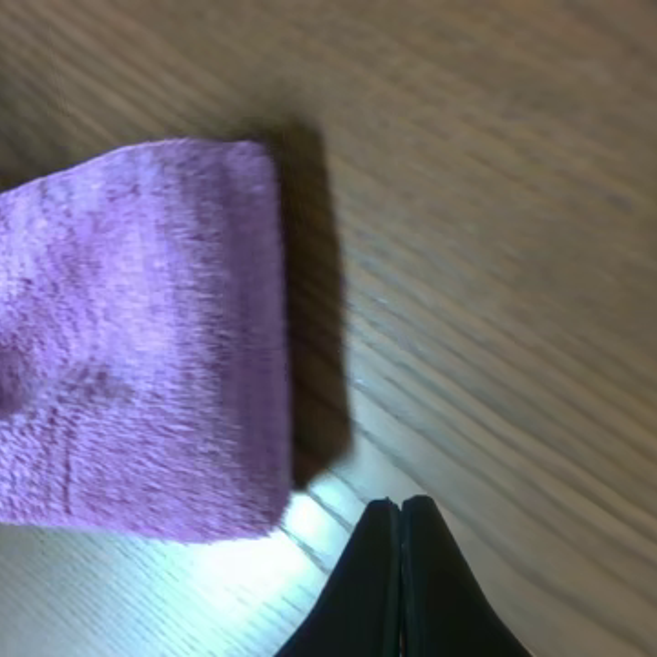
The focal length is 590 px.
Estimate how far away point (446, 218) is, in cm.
17.7
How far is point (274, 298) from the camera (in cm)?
17.6
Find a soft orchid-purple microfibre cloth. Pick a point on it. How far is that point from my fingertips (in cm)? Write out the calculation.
Where the fingertips would meet: at (391, 543), depth ≈ 9.5 cm
Soft orchid-purple microfibre cloth: at (62, 322), depth ≈ 18.1 cm
Ahead = object depth − fingertip depth = 18.1 − 9.5 = 8.6 cm
Right of the fingertips ≈ -10.1 cm
Down from the fingertips ≈ -3.6 cm
Straight-line distance = √(ahead² + right² + down²) = √(8.6² + (-10.1)² + (-3.6)²) = 13.7 cm
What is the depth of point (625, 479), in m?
0.172
